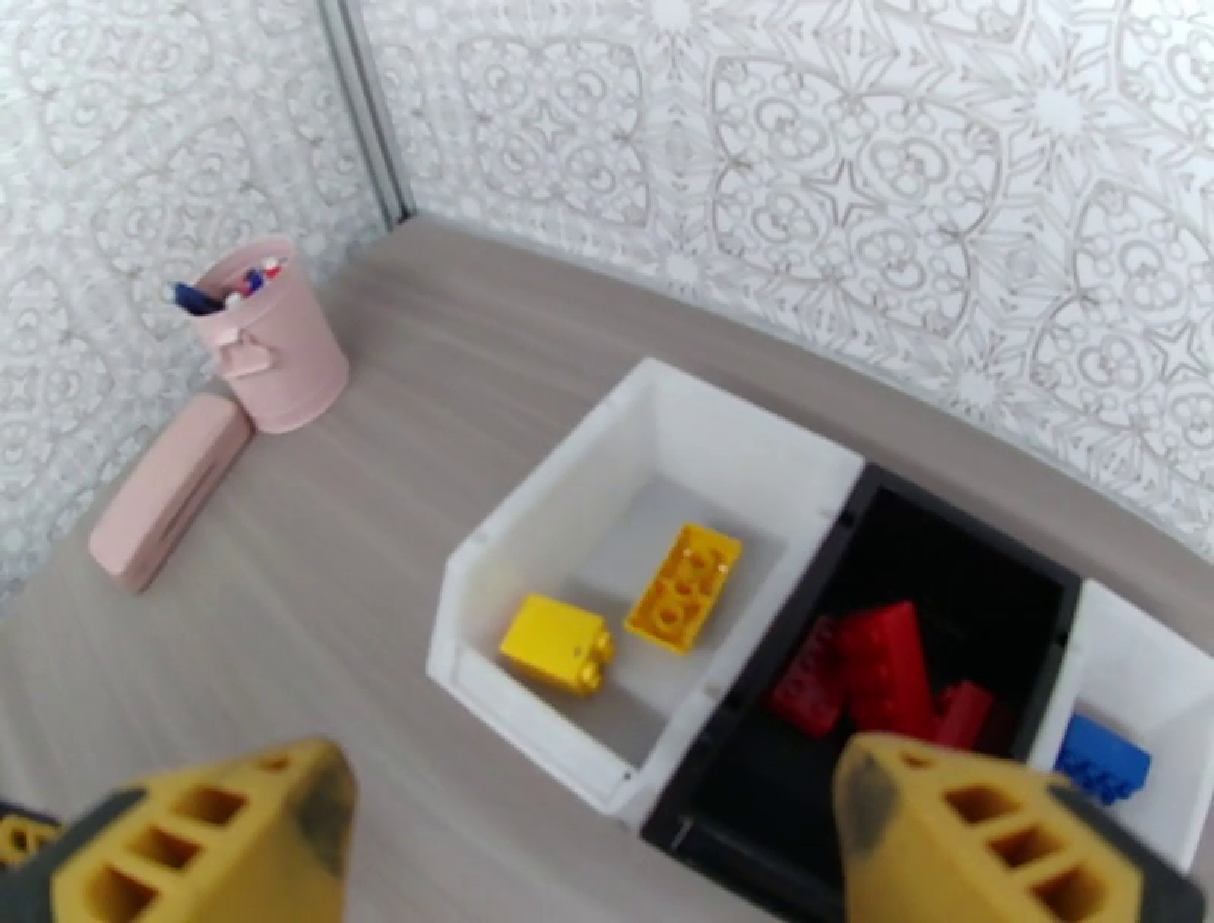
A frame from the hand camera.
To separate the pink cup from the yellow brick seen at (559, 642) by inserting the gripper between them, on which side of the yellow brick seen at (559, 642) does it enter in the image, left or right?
Left.
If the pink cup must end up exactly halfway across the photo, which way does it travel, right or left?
Right.
